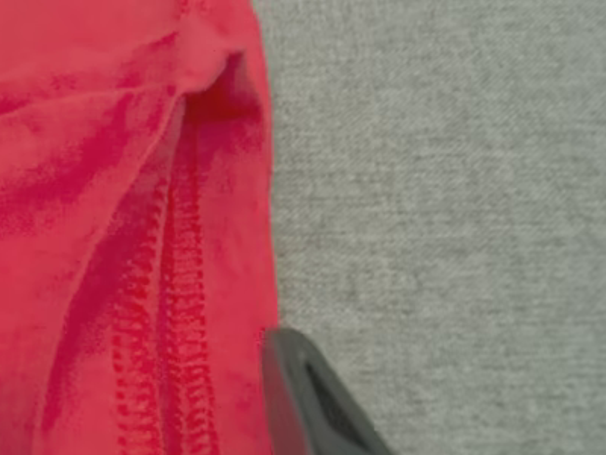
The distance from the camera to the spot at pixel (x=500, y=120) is 16.1 cm.
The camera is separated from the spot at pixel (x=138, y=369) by 11.5 cm.
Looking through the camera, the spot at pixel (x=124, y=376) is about 11.4 cm away.
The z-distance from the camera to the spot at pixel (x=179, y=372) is 11.8 cm.
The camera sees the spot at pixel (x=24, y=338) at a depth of 11.7 cm.
